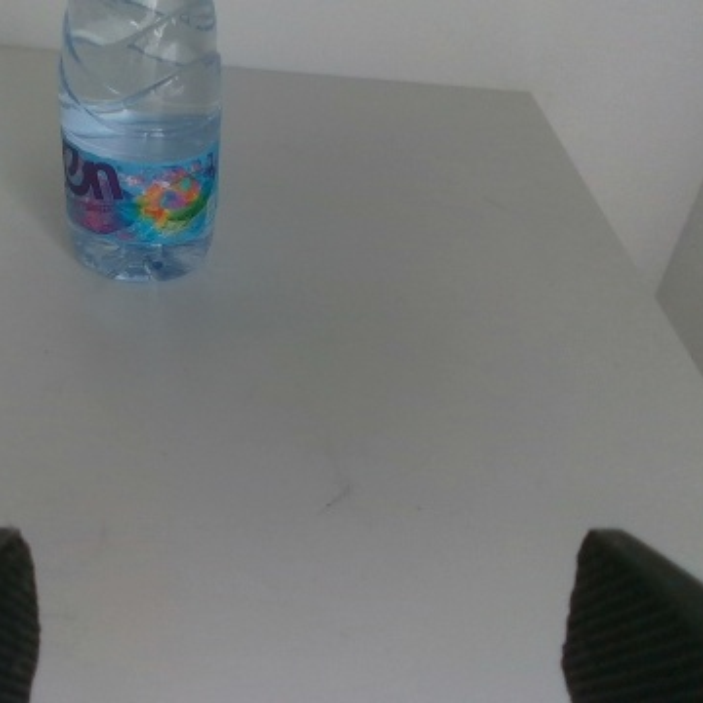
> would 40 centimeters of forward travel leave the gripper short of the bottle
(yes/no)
no
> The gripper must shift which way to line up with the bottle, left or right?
left
